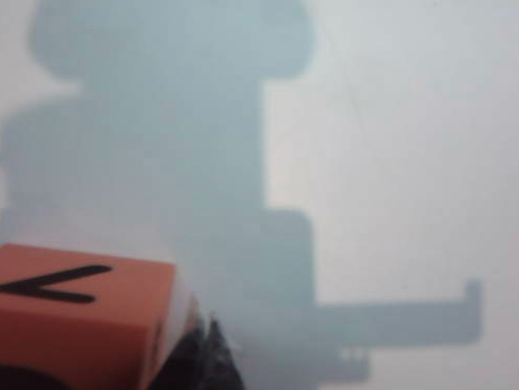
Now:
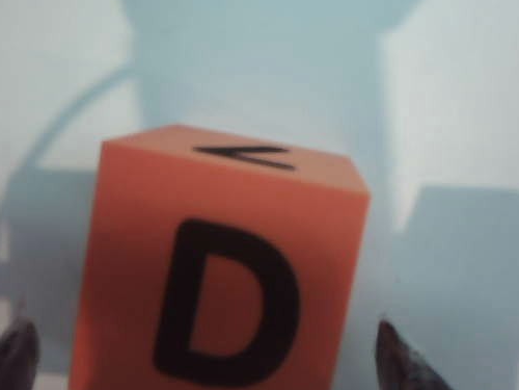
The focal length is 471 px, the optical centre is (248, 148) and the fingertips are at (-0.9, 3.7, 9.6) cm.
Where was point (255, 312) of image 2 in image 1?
out of view
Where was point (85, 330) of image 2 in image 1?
out of view
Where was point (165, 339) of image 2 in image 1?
out of view
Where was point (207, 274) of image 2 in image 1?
out of view
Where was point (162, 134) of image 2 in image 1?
out of view
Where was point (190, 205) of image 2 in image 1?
out of view
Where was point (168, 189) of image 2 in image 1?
out of view
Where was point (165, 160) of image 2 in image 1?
out of view
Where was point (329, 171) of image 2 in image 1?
[133, 295]
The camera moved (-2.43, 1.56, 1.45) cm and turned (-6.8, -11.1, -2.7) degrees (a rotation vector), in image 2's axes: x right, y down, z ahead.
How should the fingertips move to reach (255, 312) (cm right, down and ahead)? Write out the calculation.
Same point in image 1: out of view, so can't triangulate
Depth by eye: about 8.8 cm
Right of the camera = (x - centre x) * depth / focal length = (255 - 248) * 8.8 / 471 = 0.1 cm
Down from the camera = (y - centre y) * depth / focal length = (312 - 148) * 8.8 / 471 = 3.1 cm
From the fingertips = (right, down, depth) - fingertips = (0.1, 3.1, 8.8) - (-0.9, 3.7, 9.6) = (1.0, -0.6, -0.8) cm
If I closed now, would that point be between the fingertips? yes
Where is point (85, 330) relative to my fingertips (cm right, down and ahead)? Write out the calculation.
Same point in image 1: out of view, so can't triangulate
Depth by eye: about 9.1 cm
Right of the camera = (x - centre x) * depth / focal length = (85 - 248) * 9.1 / 471 = -3.1 cm
Down from the camera = (y - centre y) * depth / focal length = (330 - 148) * 9.1 / 471 = 3.5 cm
From the fingertips = (right, down, depth) - fingertips = (-3.1, 3.5, 9.1) - (-0.9, 3.7, 9.6) = (-2.2, -0.2, -0.5) cm
If I closed now, would that point be between the fingertips? maybe
